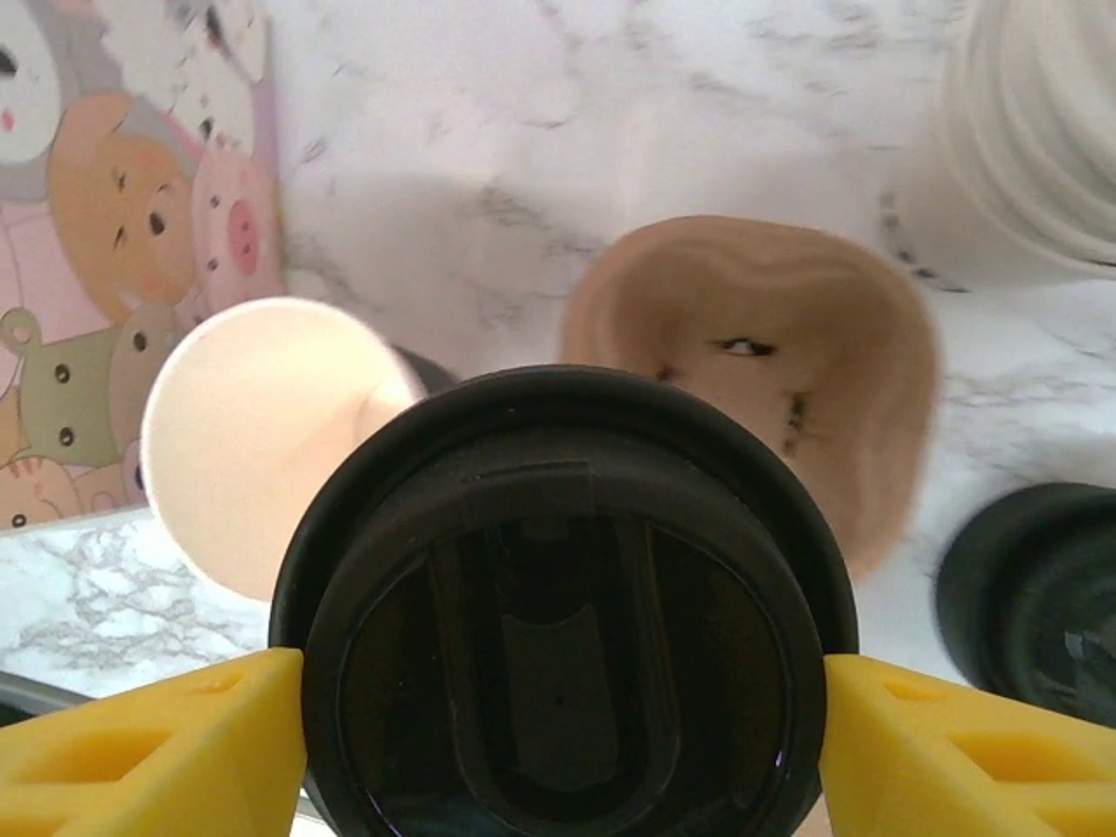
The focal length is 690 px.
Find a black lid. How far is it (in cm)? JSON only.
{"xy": [564, 597], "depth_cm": 9.0}
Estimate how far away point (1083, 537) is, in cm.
20.7
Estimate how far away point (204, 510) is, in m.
0.21
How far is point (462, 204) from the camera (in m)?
0.29
